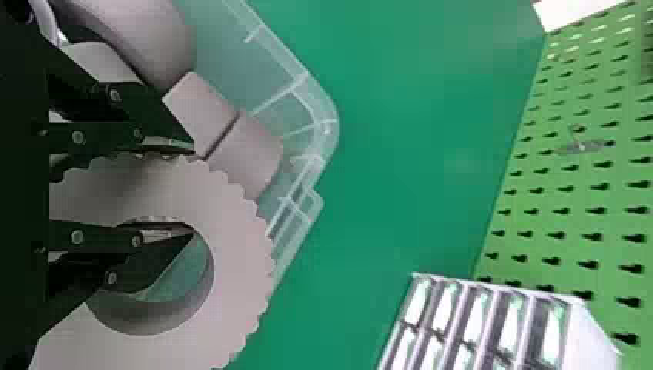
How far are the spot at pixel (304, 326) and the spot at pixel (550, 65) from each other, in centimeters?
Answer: 88.1 cm
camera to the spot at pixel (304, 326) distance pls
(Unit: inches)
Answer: 16.0 in
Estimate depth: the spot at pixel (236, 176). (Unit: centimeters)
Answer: 26.8 cm
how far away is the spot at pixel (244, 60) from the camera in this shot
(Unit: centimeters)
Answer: 26.7 cm
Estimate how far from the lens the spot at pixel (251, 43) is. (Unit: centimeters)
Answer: 24.9 cm
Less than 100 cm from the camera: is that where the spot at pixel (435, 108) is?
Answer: yes
